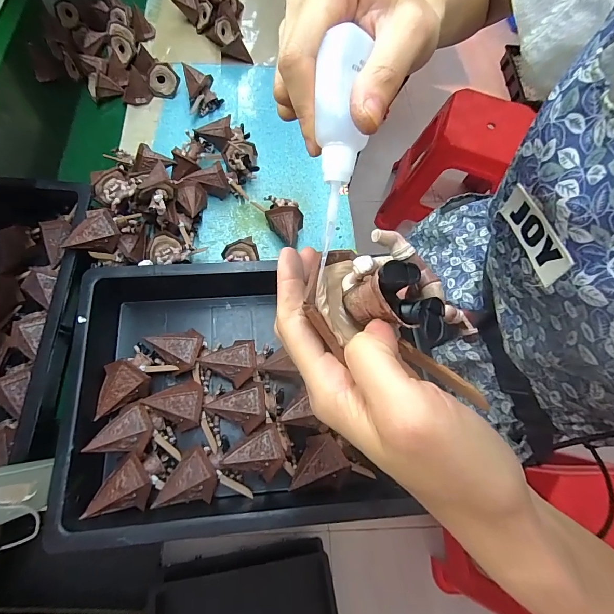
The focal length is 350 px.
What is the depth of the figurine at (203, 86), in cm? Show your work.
Opposite edges: (190, 65), (199, 116)
Real size ≈ 10.7 cm
Size in the image = sqrt((199 - 190)^2 + (116 - 65)^2) = 52 px
Depth = focal length * real size / size in the image = 350 * 10.7 / 52 = 72.0 cm
